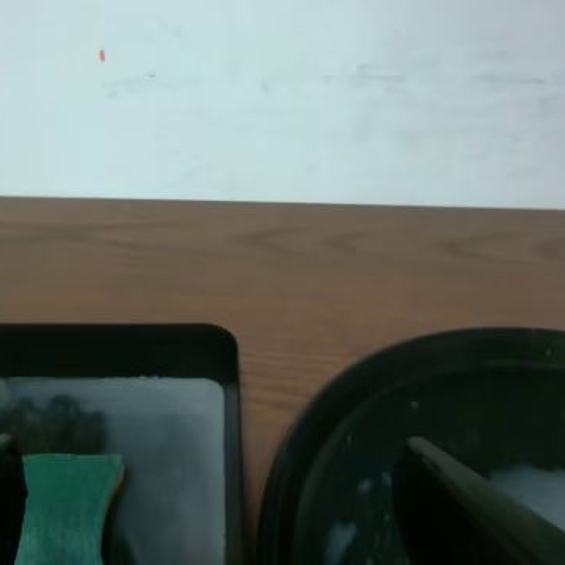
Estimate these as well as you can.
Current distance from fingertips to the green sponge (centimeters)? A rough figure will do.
18 centimetres
